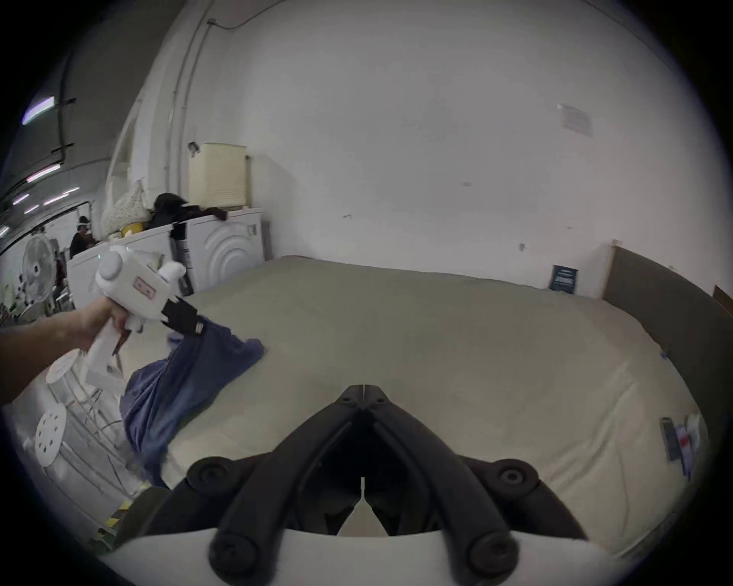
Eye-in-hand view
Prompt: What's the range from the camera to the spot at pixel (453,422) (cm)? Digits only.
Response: 29.6

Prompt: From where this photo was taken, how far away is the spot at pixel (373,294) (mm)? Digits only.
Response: 790

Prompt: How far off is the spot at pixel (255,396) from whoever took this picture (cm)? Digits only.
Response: 34.3

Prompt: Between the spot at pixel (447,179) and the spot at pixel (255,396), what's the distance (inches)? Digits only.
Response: 45.0

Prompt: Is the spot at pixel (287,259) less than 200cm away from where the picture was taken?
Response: Yes.

